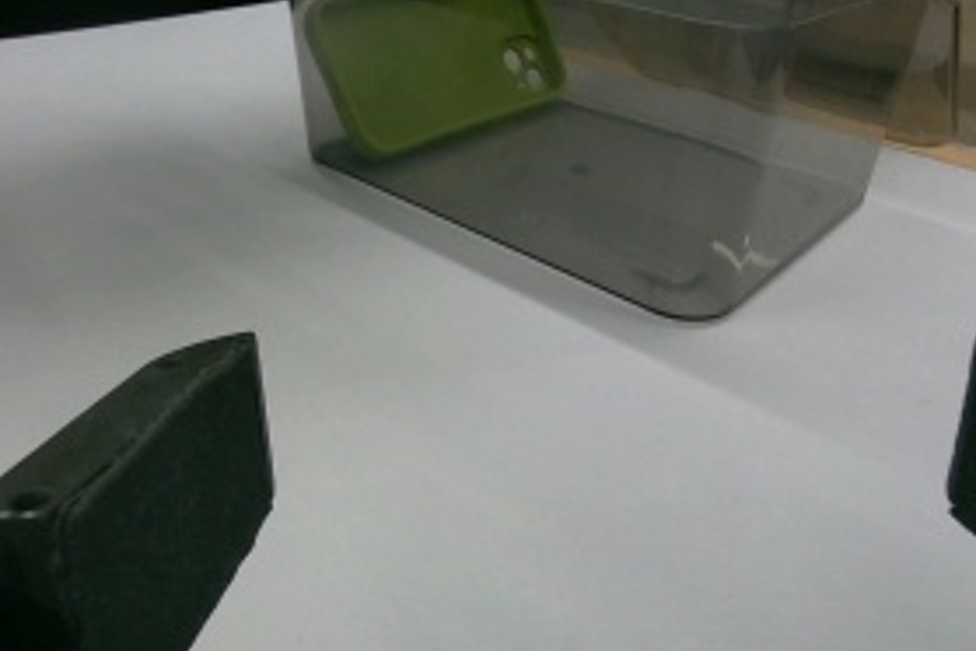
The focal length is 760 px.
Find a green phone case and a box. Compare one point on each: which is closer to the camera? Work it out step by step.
Green phone case: at (435, 50), depth: about 27.7 cm
Box: at (610, 85), depth: about 23.4 cm
Comparison: 23.4 < 27.7
Closer: box
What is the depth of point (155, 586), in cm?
6.7
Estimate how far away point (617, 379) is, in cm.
23.4
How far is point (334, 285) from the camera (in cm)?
27.1
